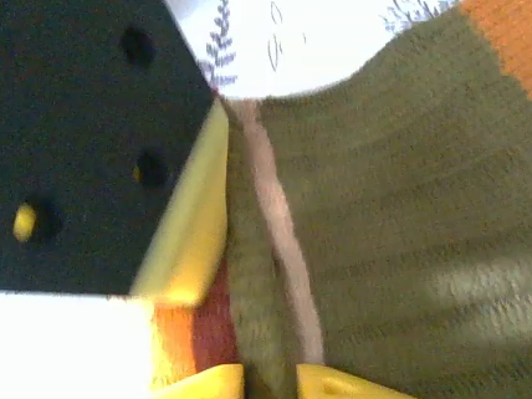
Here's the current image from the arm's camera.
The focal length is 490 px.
**Question:** To aim at the olive sock at [449, 243], where should the TCP go, across and up or down? A rough figure will do.
**Answer:** 4 cm right and 2 cm up, then it's aligned.

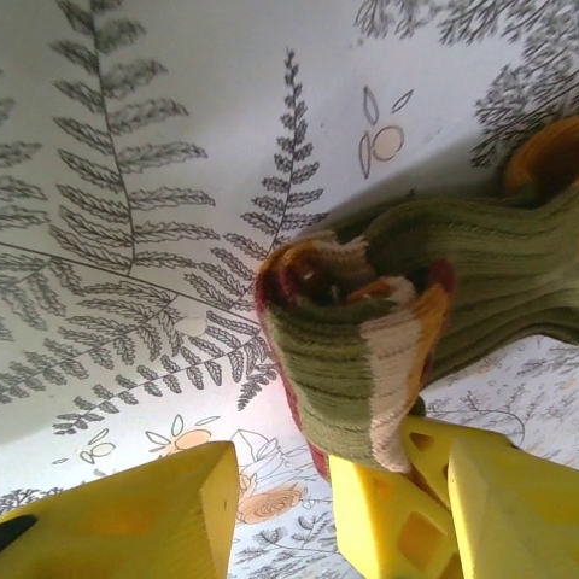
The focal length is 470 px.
**Question:** To aim at the olive green sock at [514, 265], where should the TCP go, across and up or down? A rough figure will do.
**Answer:** 4 cm right and 3 cm up, then it's aligned.

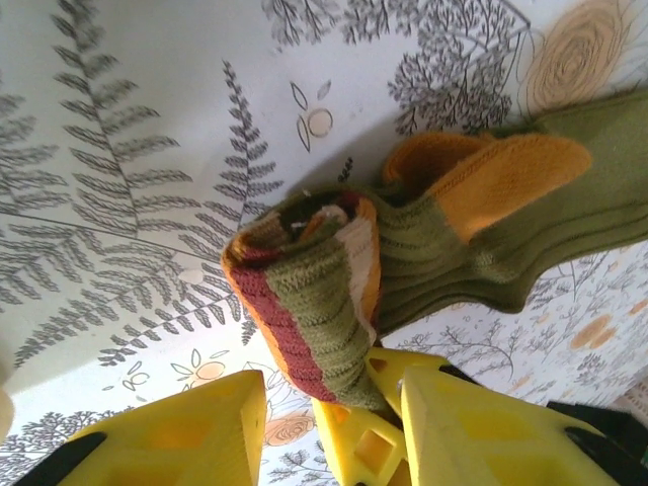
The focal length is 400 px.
**Question:** To aim at the olive sock at [567, 203], where should the TCP go, across and up or down? A rough figure will do.
**Answer:** 10 cm right and 2 cm up, then it's aligned.

